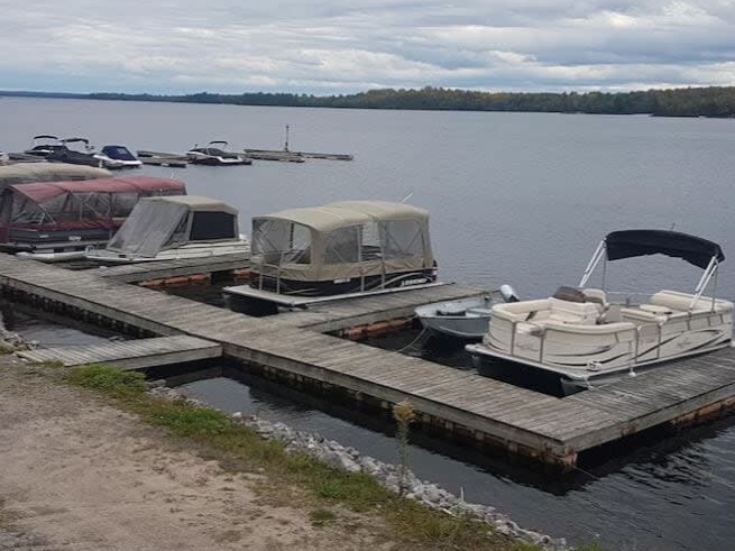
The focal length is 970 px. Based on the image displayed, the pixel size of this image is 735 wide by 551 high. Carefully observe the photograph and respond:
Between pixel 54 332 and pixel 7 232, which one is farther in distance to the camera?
pixel 7 232

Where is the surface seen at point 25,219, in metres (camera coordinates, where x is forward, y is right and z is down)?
(29.07, -10.44, -1.71)

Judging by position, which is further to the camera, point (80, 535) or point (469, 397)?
point (469, 397)

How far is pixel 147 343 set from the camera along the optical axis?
61.7ft

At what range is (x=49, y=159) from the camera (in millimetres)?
61088

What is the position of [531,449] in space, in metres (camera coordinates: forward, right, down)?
(14.70, 2.44, 2.60)

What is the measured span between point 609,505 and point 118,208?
67.5 feet

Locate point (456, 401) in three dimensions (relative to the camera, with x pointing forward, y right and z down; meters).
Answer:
(15.75, 1.42, 2.02)

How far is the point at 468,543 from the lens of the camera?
9404 mm

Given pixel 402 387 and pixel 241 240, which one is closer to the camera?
pixel 402 387

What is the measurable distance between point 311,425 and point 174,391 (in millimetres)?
2949

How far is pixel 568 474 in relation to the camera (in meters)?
14.8

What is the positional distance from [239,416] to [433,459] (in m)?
3.51

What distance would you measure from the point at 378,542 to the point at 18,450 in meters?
4.45

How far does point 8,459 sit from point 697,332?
47.5 ft

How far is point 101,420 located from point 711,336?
13.5 meters

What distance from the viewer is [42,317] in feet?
77.4

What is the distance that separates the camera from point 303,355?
60.9ft

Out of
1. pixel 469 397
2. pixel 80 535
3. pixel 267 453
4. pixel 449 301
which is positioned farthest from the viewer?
pixel 449 301

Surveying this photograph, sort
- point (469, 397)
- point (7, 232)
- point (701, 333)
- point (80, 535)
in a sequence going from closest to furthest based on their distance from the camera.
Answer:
point (80, 535), point (469, 397), point (701, 333), point (7, 232)

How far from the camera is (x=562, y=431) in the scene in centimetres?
1462

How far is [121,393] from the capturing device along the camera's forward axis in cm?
1361

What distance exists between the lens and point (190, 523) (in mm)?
9203
